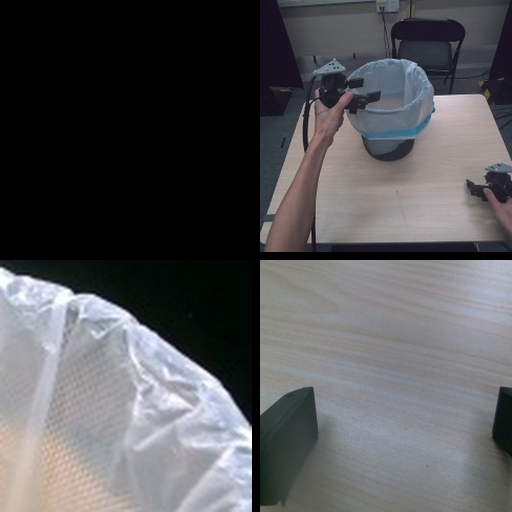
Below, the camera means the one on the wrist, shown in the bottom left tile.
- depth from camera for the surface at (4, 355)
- around 27.2 centimetres
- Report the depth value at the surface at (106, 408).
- around 25.9 centimetres
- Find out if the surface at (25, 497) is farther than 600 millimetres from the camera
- no
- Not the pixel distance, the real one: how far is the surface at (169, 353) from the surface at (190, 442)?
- around 4.3 centimetres
